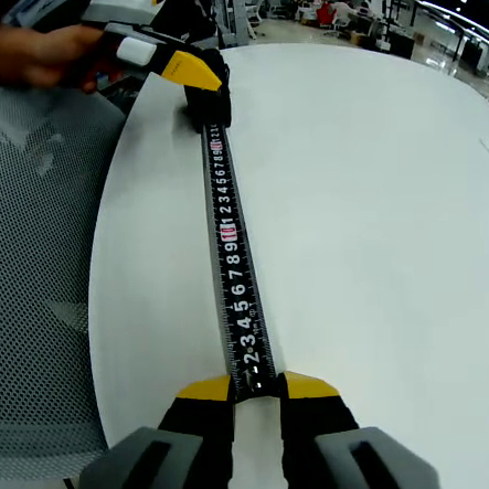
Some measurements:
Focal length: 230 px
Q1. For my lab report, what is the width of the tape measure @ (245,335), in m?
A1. Approx. 0.023 metres

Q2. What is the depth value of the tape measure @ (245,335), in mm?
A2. Approx. 121 millimetres

